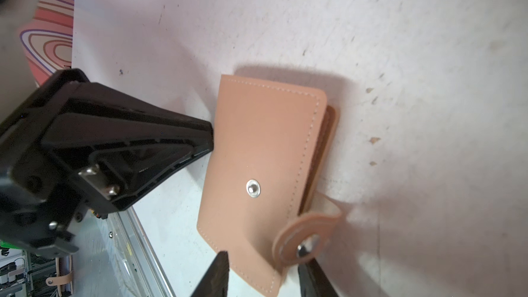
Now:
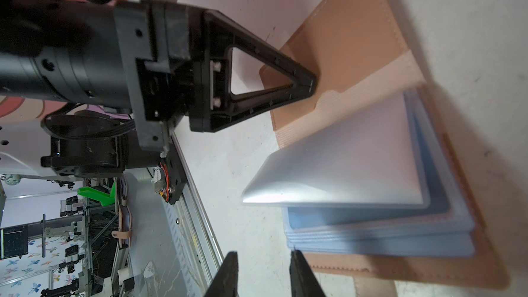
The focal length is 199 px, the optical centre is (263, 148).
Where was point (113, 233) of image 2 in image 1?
[49, 280]
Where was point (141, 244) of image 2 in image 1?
[84, 287]
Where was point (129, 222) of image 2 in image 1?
[69, 264]
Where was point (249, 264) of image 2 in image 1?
[175, 247]
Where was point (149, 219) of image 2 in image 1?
[88, 250]
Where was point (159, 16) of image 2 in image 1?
moved
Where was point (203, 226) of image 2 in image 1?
[135, 229]
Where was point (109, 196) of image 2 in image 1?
hidden
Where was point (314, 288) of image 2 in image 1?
on the gripper
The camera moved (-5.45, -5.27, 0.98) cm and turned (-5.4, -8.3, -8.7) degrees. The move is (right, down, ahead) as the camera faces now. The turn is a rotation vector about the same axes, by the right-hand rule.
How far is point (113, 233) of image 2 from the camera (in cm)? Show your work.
Same point in image 1: (49, 280)
Lens distortion: small, but non-square pixels can throw off triangulation
Depth ≈ 57.8 cm
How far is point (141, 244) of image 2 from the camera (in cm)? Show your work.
Same point in image 1: (84, 287)
Lens distortion: small, but non-square pixels can throw off triangulation
Depth ≈ 51.9 cm
